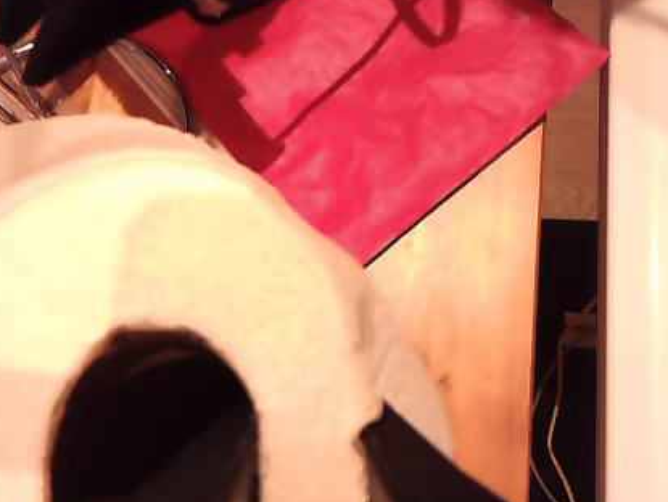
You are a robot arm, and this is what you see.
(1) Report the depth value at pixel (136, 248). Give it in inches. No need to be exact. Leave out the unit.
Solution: 4
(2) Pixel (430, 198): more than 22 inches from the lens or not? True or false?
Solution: false
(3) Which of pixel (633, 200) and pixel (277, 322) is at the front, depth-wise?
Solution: pixel (277, 322)
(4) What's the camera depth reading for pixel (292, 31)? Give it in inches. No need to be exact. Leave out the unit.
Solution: 14
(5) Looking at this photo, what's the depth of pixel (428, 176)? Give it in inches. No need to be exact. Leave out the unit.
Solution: 13
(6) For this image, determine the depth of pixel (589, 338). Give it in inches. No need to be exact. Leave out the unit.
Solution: 13
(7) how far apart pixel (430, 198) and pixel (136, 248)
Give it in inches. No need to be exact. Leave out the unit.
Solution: 10
